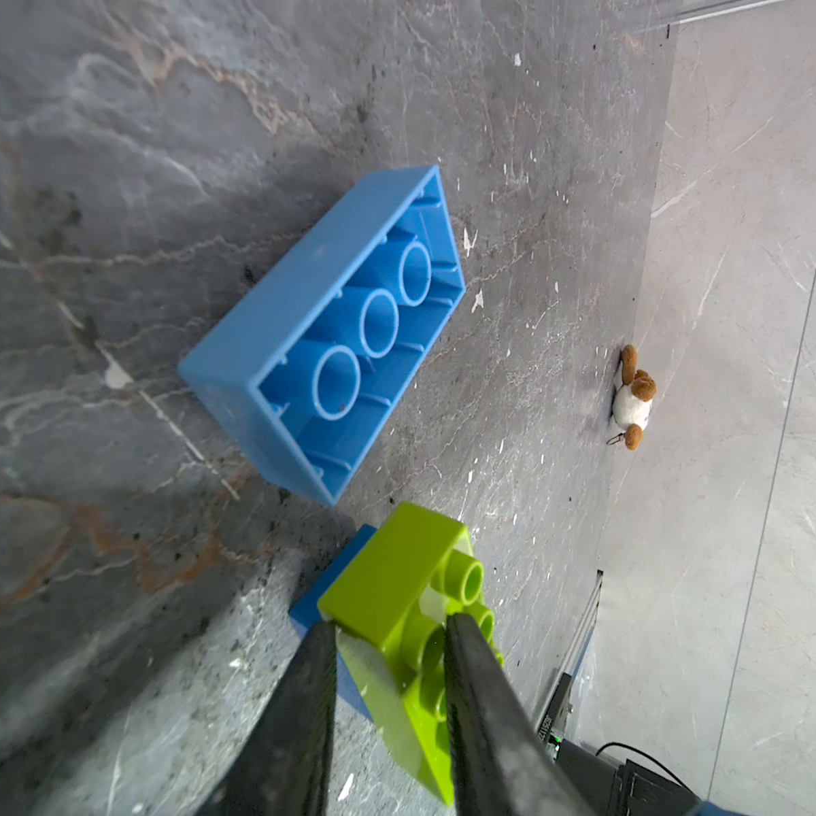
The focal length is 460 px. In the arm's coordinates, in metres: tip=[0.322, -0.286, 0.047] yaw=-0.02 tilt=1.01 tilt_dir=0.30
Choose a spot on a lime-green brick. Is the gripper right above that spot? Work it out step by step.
Lime-green brick: at (398, 600)
Spot straight below the gripper: (391, 648)
Error right in the picture ≈ 0.003 m
Error up in the picture ≈ 0.009 m
Picture right, in the arm's axes = (cos(yaw), sin(yaw)) = (cos(-0.02), sin(-0.02)) = (1.000, -0.020)
Picture up, in the arm's axes = (-sin(yaw), cos(yaw)) = (0.020, 1.000)
Move = error right * picture right + error up * picture up = 0.003 * (1.000, -0.020) + 0.009 * (0.020, 1.000) = (0.003, 0.009) m
New position = tip + move = (0.322, -0.286) + (0.003, 0.009) = (0.325, -0.277) m
Distance to move = sqrt(0.003^2 + 0.009^2) = 0.009 m
Lined up (within 0.02 m)? 0.009 < 0.02, so yes
